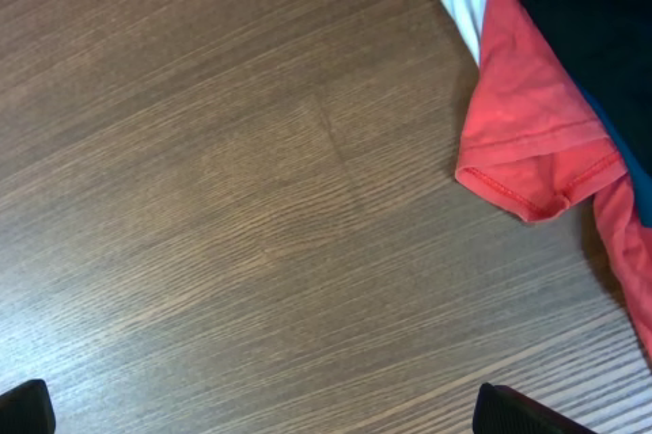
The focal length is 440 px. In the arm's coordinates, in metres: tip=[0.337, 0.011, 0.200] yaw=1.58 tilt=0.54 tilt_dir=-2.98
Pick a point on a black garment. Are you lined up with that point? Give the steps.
Black garment: at (632, 45)
Going straight down, the gripper lands at: (303, 325)
Offset right in the picture ≈ 0.209 m
Offset up in the picture ≈ 0.179 m
Picture right, in the arm's axes = (cos(yaw), sin(yaw)) = (cos(1.58), sin(1.58)) = (-0.009, 1.000)
Picture up, in the arm's axes = (-sin(yaw), cos(yaw)) = (-1.000, -0.009)
Move = offset right × picture right + offset up × picture up = 0.209 × (-0.009, 1.000) + 0.179 × (-1.000, -0.009) = (-0.181, 0.207) m
Target = tip + move = (0.337, 0.011) + (-0.181, 0.207) = (0.156, 0.218) m
Length of the move = √((-0.181)² + 0.207²) = 0.275 m
Lined up (within 0.02 m)? 0.275 ≥ 0.02, so no
